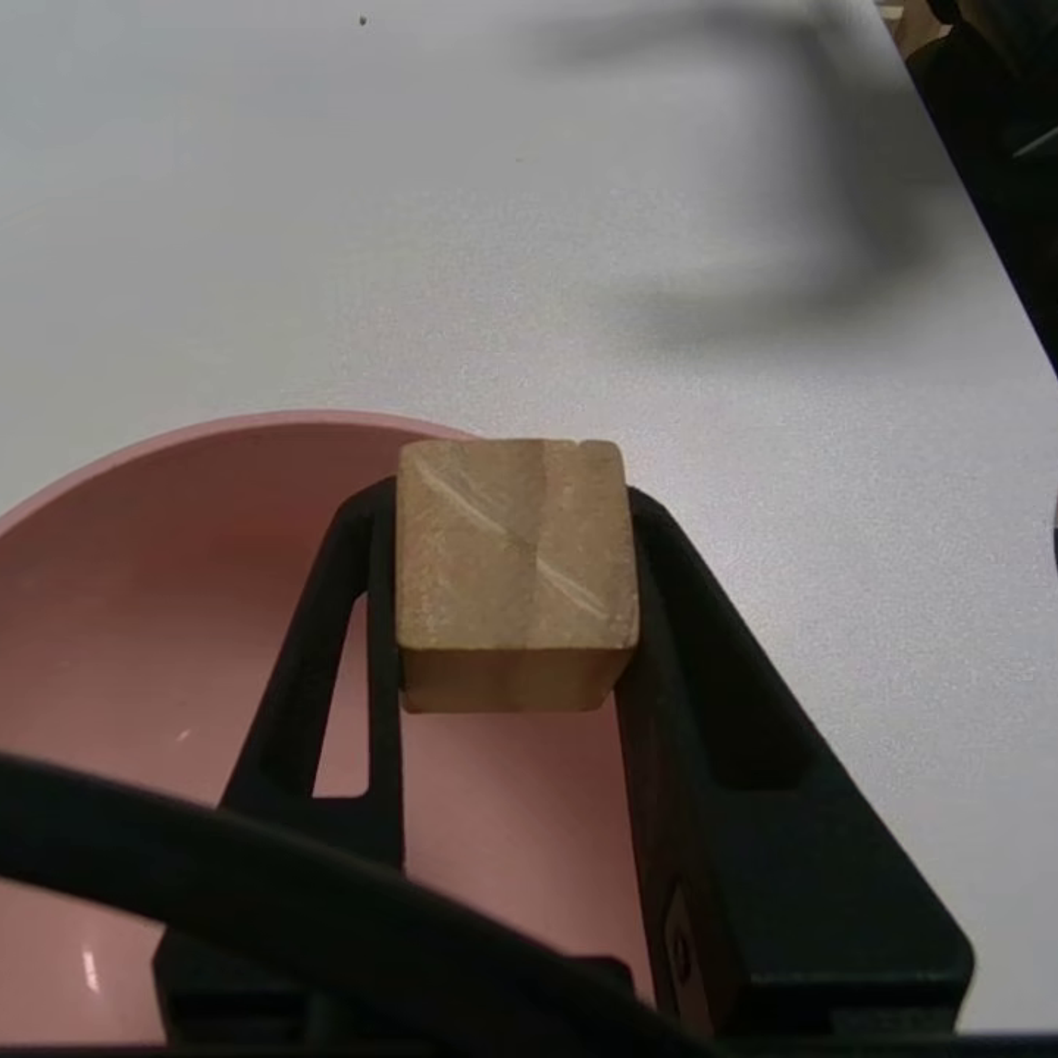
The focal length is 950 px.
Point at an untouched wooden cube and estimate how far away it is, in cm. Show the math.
Position in the image: (516, 563)
Opposite edges: (513, 440), (518, 711)
Size in pixels = √((518 − 513)² + (711 − 440)²) = 271 px
Physical size ≈ 3.8 cm
Depth = focal length × physical size / size in pixels = 950 × 3.8 / 271 = 13.3 cm
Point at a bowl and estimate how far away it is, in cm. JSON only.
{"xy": [78, 648], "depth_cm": 17.9}
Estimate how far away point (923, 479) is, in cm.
24.1
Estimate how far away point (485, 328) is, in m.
0.258
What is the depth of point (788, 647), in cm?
22.4
